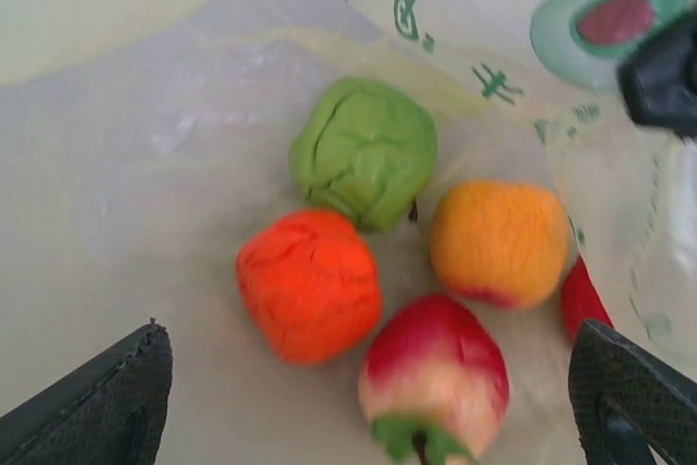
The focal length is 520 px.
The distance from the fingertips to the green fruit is 13.9 cm.
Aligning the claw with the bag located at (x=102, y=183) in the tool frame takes 13.0 cm left and 4.8 cm down.
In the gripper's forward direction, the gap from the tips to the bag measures 15.0 cm.
